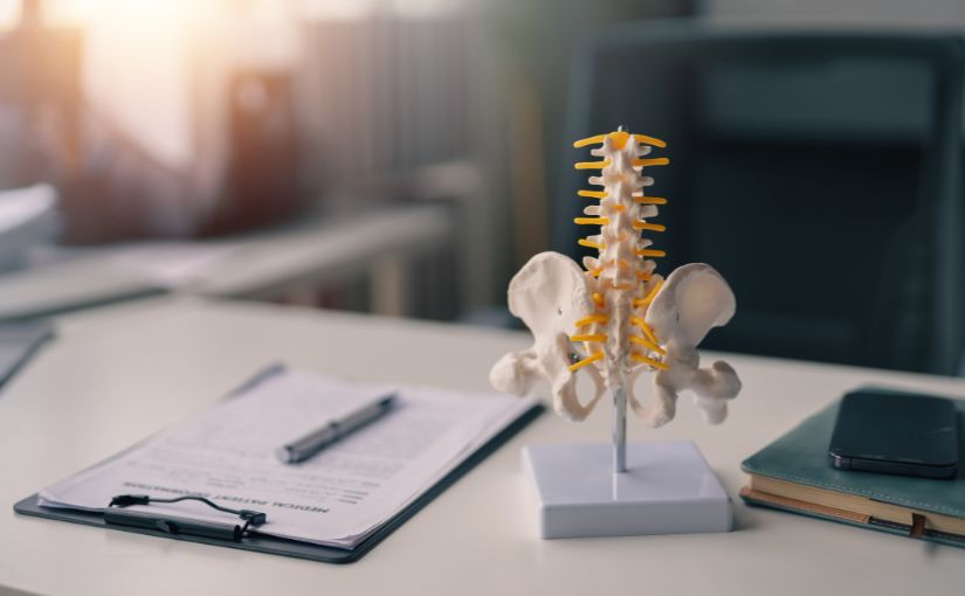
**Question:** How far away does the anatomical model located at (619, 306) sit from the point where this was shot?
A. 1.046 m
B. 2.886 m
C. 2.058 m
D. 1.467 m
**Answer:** A

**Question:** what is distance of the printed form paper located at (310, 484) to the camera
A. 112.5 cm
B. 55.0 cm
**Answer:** A

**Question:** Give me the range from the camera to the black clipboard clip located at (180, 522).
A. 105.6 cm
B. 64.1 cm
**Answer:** A

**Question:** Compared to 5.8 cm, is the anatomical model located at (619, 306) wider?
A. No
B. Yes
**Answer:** B

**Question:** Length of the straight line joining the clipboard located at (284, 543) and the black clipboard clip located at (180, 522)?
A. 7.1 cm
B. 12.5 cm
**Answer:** A

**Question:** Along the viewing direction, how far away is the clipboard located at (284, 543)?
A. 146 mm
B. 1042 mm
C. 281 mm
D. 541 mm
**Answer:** B

